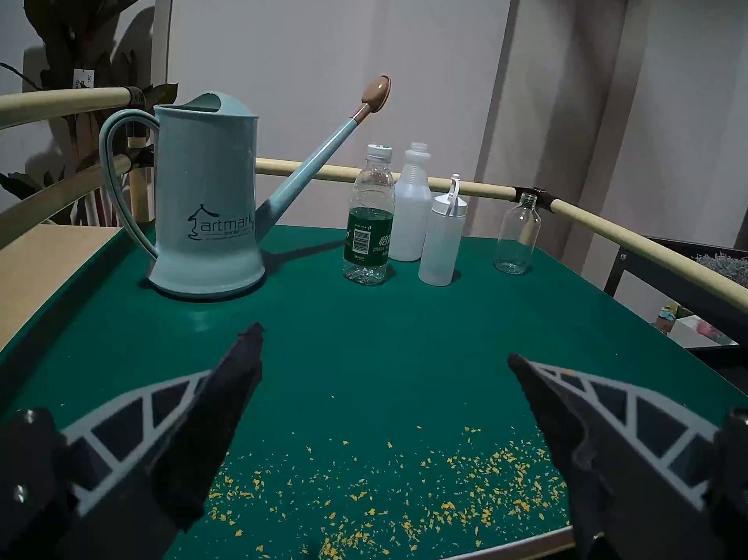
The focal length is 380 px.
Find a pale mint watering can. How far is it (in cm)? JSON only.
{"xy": [213, 228], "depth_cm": 39.7}
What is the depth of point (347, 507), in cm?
22.3
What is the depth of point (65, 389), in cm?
25.6
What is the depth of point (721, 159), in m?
2.371
